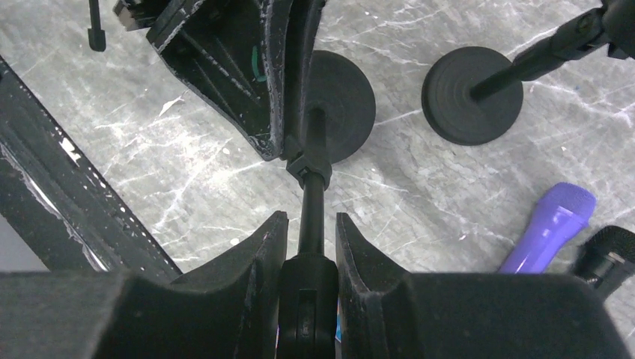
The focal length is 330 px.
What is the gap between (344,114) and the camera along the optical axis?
308 mm

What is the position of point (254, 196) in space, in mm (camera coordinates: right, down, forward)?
(-81, 21, 380)

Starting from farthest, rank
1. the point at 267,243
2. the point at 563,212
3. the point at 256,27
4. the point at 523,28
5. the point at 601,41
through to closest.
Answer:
the point at 523,28
the point at 563,212
the point at 601,41
the point at 256,27
the point at 267,243

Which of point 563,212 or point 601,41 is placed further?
point 563,212

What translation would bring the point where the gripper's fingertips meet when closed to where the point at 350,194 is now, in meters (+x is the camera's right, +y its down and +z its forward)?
(0.037, 0.000, 0.227)

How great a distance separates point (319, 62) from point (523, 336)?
0.282m

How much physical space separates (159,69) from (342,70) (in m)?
0.229

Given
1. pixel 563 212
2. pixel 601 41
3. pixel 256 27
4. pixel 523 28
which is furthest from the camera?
pixel 523 28

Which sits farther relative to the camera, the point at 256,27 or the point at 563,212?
the point at 563,212

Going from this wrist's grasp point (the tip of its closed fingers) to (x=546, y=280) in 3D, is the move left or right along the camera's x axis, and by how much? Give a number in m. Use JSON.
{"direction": "right", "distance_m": 0.029}

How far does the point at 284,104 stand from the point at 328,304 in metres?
0.109

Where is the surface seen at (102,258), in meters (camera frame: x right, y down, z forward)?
(-0.262, 0.096, 0.383)

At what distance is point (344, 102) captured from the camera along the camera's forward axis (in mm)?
303

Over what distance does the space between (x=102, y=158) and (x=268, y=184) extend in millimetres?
202

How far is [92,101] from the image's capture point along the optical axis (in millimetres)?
383

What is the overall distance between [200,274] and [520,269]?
1.210 ft

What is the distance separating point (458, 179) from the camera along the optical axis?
37.3 cm

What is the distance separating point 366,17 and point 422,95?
0.111 meters

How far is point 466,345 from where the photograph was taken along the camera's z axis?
29 mm

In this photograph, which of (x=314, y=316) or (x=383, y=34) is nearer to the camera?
(x=314, y=316)

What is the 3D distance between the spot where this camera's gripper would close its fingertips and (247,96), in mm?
72

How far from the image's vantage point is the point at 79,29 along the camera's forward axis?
15.00 inches

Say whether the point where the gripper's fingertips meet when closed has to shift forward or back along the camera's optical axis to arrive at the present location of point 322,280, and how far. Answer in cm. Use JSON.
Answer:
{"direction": "back", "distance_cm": 3.1}

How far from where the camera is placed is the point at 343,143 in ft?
1.050

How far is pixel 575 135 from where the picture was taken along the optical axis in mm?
369

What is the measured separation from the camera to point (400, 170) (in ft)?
1.229

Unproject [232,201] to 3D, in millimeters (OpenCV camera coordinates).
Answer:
(-106, 28, 381)
